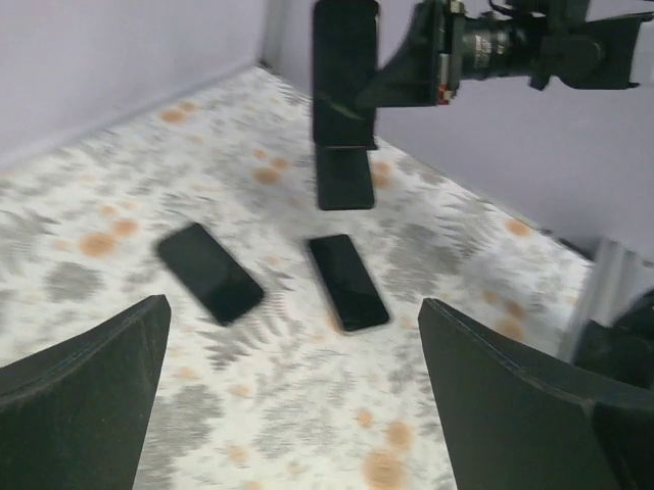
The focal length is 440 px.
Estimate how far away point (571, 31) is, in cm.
39.8
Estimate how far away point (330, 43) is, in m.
0.450
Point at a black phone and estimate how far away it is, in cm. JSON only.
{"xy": [356, 53], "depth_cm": 45.1}
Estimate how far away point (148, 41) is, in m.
0.684
